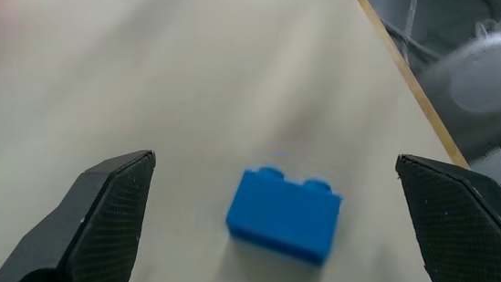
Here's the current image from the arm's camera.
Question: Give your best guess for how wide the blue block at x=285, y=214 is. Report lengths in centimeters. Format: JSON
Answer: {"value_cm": 2.2}

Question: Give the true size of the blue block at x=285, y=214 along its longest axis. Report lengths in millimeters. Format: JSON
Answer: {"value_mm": 33}

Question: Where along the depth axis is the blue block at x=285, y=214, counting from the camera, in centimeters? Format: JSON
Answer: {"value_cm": 11.3}

